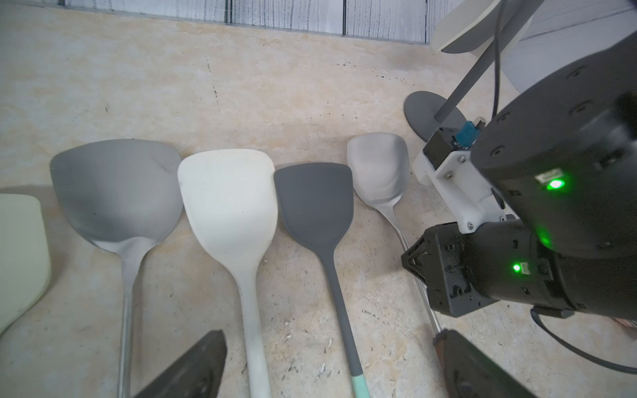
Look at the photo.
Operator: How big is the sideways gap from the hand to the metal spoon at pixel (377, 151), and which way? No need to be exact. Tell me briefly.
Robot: Best guess: 7cm right.
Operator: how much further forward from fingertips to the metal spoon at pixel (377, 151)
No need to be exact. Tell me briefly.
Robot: The metal spoon at pixel (377, 151) is 24cm ahead.
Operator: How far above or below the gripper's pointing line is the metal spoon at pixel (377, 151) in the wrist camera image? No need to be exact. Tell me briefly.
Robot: Nudge it 2cm up.
